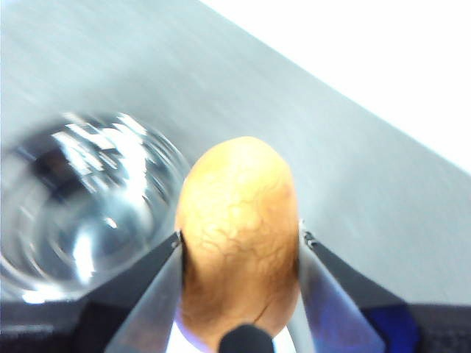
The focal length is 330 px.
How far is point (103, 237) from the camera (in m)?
0.47
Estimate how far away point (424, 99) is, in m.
0.63
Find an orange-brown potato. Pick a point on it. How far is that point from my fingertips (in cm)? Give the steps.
Where the fingertips would meet: at (241, 239), depth ≈ 13.4 cm
Orange-brown potato: at (238, 209), depth ≈ 11.6 cm
Forward = object depth − fingertip depth = 11.6 − 13.4 = -1.8 cm
Right of the fingertips ≈ -0.1 cm
Down from the fingertips ≈ -1.4 cm
Total distance = √(forward² + right² + down²) = √((-1.8)² + (-0.1)² + (-1.4)²) = 2.3 cm
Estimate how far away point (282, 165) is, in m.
0.13
